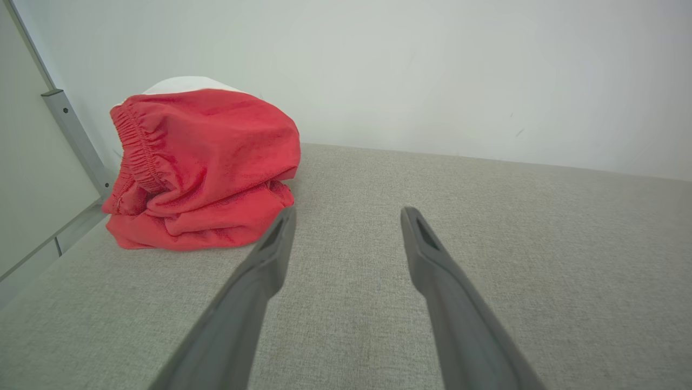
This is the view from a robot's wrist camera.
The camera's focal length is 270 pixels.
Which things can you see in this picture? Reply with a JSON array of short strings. ["red cloth item with a gathered edge", "white item behind the red cloth", "grey textured surface", "white wall", "grey metal strip", "two gripper fingers"]
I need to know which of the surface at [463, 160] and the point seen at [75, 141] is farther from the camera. the point seen at [75, 141]
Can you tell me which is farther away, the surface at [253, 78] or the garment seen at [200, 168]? the surface at [253, 78]
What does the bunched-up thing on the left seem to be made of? Soft fabric
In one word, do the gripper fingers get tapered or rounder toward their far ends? Tapered
